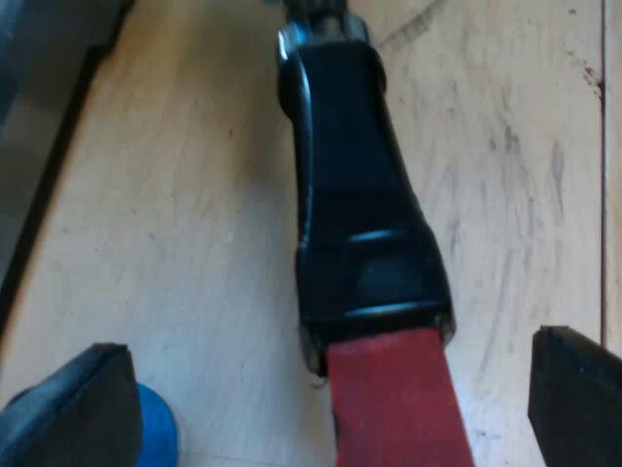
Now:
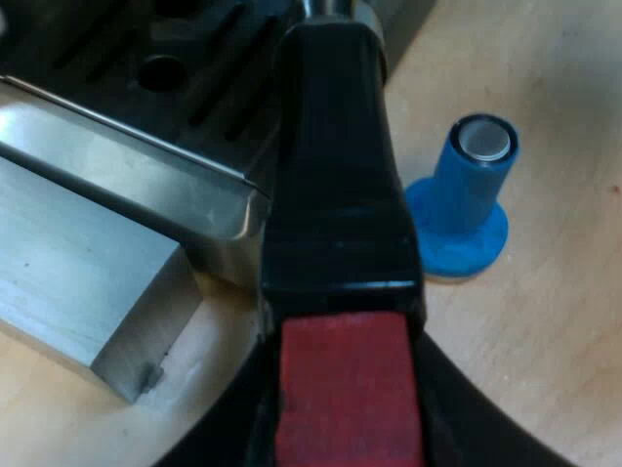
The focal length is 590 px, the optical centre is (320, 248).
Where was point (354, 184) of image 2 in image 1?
moved
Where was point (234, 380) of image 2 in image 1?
on the gripper
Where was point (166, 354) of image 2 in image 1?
out of view
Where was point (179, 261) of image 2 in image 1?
out of view
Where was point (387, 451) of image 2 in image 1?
on the gripper
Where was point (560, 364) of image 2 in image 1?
out of view
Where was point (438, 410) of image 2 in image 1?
on the gripper
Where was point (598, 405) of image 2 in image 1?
out of view
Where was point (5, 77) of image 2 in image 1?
out of view
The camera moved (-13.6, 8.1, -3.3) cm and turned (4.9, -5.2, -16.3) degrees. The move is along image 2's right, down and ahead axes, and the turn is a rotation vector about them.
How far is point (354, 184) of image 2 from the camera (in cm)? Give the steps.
Match in image 1: it moved, so can't triangulate
Depth ≈ 10.2 cm
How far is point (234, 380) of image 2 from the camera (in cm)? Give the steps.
Match in image 1: it moves with the camera, so can't triangulate
Depth ≈ 9.7 cm
